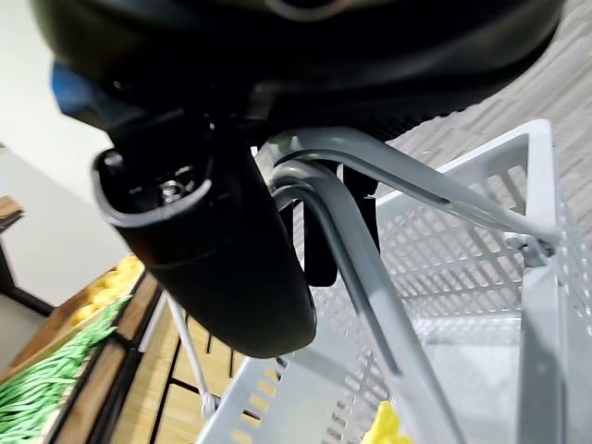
> Quick check: how far is the spot at pixel (499, 73) from the spot at pixel (360, 315)?
a: 5.7 centimeters
b: 11.9 centimeters
a
> Quick check: how far is the spot at pixel (430, 178) from the spot at pixel (374, 381)?
a: 33.7 centimeters
b: 71.8 centimeters
a
> Quick check: how far is the spot at pixel (355, 352) from the spot at pixel (342, 158)?
a: 31.0 centimeters
b: 122.5 centimeters
c: 61.6 centimeters
a
> What is the distance between the camera and the spot at pixel (355, 352)?
a: 7.2 centimeters
b: 19.7 centimeters
c: 11.9 centimeters
d: 32.6 centimeters
d
> Camera distance of the spot at pixel (342, 158)?
a: 11.5 centimeters
b: 19.8 centimeters
c: 3.9 centimeters
d: 6.7 centimeters
d
> whats closer to the camera the spot at pixel (499, 73) or the spot at pixel (430, 178)
a: the spot at pixel (430, 178)
b: the spot at pixel (499, 73)
b
> What's the camera's distance to the spot at pixel (374, 381)?
a: 54.3 centimeters
b: 34.4 centimeters
b
> i need the depth for the spot at pixel (282, 308)
a: 1.8 centimeters
b: 3.6 centimeters
c: 14.3 centimeters
d: 7.1 centimeters
d
